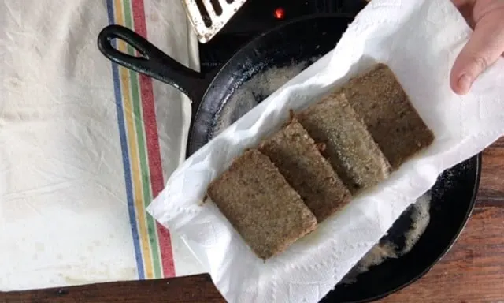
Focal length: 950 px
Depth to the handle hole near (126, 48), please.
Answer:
About 1.01 m.
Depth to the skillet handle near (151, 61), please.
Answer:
About 0.96 m.
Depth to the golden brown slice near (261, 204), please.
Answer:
About 0.93 m.
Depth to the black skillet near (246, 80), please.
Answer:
About 0.98 m.
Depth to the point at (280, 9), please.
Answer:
About 1.02 m.
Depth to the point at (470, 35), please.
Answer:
About 0.91 m.
